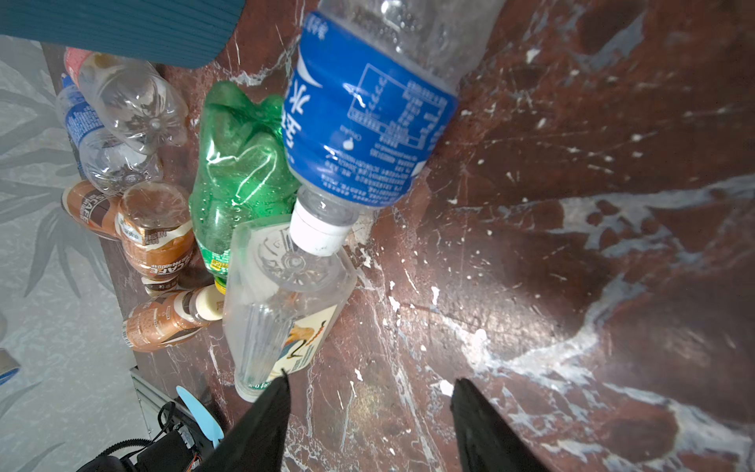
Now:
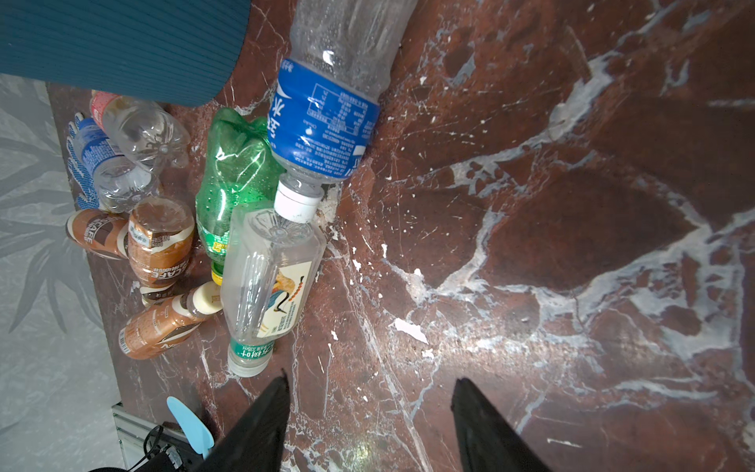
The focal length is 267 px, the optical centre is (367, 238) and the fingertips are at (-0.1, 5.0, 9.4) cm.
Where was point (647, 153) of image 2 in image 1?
out of view
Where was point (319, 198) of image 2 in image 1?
[351, 224]
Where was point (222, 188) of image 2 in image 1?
[217, 200]
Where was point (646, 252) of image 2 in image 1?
out of view
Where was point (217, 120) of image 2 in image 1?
[211, 101]
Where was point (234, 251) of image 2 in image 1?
[236, 280]
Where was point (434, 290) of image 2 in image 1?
[503, 362]
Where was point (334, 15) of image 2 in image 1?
out of view
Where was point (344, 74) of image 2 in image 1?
[417, 48]
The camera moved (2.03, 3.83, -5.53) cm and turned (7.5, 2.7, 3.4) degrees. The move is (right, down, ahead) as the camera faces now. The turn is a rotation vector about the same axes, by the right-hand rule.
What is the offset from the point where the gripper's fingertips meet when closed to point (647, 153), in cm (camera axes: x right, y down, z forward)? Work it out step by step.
Match in image 1: out of view, so can't triangulate
Depth by eye ~ 12.4 cm
Right of the camera ~ 13.1 cm
Down from the camera ~ -3.7 cm
Offset = (right, down, depth) - fingertips = (13.1, -3.7, 12.4) - (-0.1, 5.0, 9.4) = (13.2, -8.7, 3.0) cm
Would closing now pinch that exact spot? no
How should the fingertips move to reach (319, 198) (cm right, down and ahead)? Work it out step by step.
Match in image 1: (351, 224)
Lens distortion: small
Corrected for the turn = (351, 224) rotated by (-7.5, -2.7, -3.4) degrees = (339, 260)
Disparity in y = 260 - 198 = 62 px
Pixels from centre = 260 - 238 = 22 px
Depth = (focal length * move down - pixels from centre * move ahead) / disparity = (267 * 3.83 - 22 * (-5.53)) / 62 = (1022.61 - (-121.66)) / 62 = 1144.27 / 62 = 18.5 cm
Right of the camera ~ -3.3 cm
Down from the camera ~ -2.6 cm
Offset = (right, down, depth) - fingertips = (-3.3, -2.6, 18.5) - (-0.1, 5.0, 9.4) = (-3.2, -7.6, 9.1) cm
Would closing now pinch that exact spot? no
